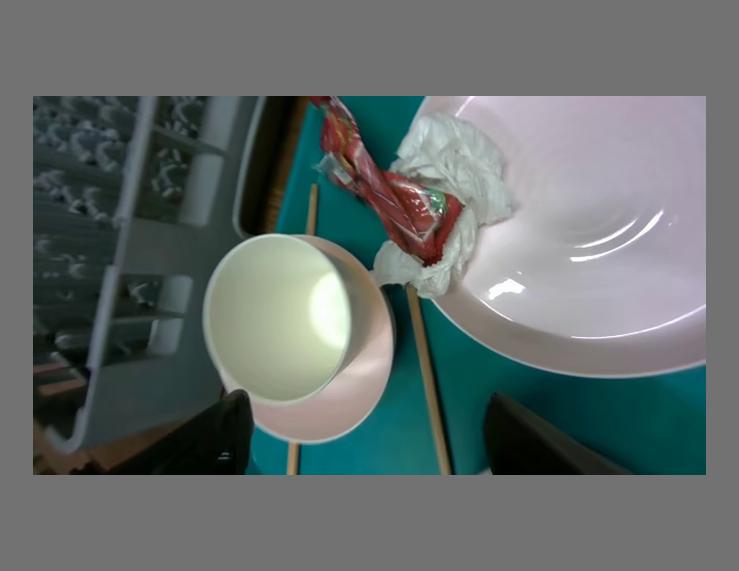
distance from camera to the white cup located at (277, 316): 20.5 cm.
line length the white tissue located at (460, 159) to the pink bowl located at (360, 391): 14.2 cm.
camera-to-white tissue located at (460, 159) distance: 17.2 cm.
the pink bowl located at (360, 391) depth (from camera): 20.7 cm.
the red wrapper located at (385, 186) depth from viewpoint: 17.3 cm.
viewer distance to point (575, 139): 17.5 cm.
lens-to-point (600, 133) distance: 17.0 cm.
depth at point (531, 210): 18.4 cm.
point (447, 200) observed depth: 17.2 cm.
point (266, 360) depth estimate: 18.2 cm.
